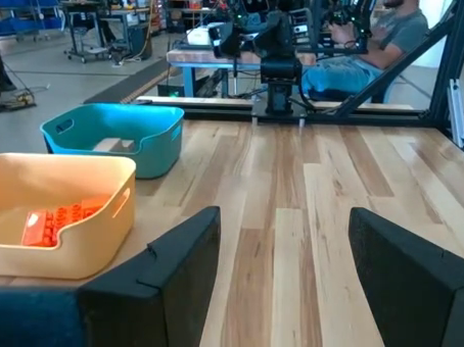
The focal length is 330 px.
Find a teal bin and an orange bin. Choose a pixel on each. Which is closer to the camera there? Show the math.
Teal bin: at (143, 124), depth ≈ 62.2 cm
Orange bin: at (9, 184), depth ≈ 42.6 cm
Compare the depths: 42.6 < 62.2
Closer to the camera: orange bin
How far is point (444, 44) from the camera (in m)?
0.69
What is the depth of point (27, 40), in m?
4.72
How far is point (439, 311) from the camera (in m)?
0.06
